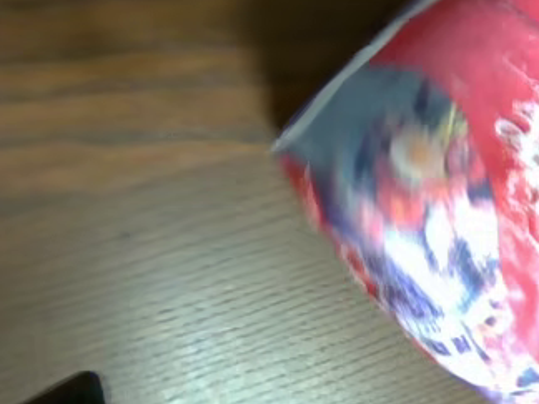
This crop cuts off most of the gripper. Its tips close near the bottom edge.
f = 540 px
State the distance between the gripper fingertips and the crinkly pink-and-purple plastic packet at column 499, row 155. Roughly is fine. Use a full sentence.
The Euclidean distance from the gripper fingertips to the crinkly pink-and-purple plastic packet at column 499, row 155 is 7 cm.

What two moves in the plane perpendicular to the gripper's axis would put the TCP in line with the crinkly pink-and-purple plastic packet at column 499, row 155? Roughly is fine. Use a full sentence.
To center the crinkly pink-and-purple plastic packet at column 499, row 155 on the tool axis, the gripper moves 4 cm right and 3 cm up.

